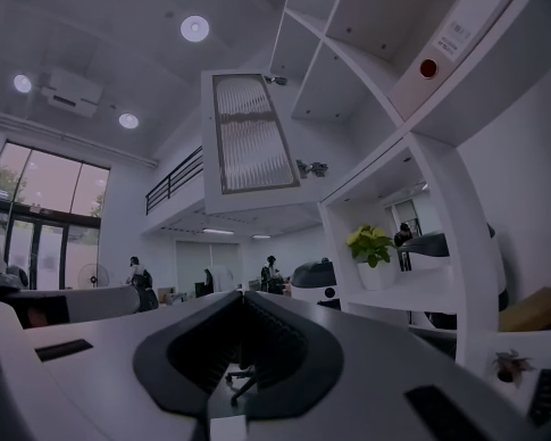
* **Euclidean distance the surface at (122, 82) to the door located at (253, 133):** 5.0 metres
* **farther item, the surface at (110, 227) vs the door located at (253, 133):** the surface at (110, 227)
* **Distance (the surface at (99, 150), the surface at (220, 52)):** 4.5 metres
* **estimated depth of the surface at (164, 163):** 4.3 metres
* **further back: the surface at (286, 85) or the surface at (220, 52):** the surface at (220, 52)
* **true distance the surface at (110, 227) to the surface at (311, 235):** 6.3 metres
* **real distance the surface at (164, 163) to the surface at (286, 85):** 5.2 metres
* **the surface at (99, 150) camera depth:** 3.3 metres
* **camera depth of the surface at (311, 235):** 6.1 metres
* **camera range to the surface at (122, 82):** 2.3 metres
